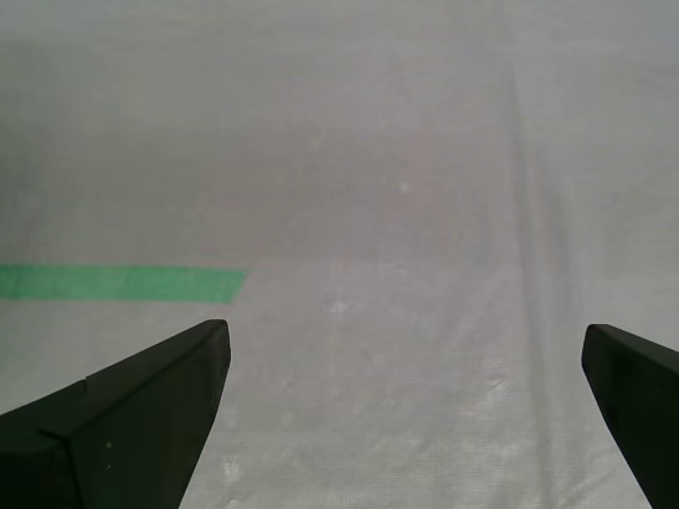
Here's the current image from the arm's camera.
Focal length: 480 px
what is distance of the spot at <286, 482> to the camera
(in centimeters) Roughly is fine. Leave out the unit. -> 24
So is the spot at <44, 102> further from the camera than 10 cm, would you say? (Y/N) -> Y
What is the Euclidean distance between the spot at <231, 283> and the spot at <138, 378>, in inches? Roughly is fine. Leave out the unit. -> 7
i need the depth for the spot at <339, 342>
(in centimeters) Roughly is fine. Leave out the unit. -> 26
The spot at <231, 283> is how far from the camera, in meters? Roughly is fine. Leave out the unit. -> 0.26
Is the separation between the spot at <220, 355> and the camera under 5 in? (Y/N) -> Y
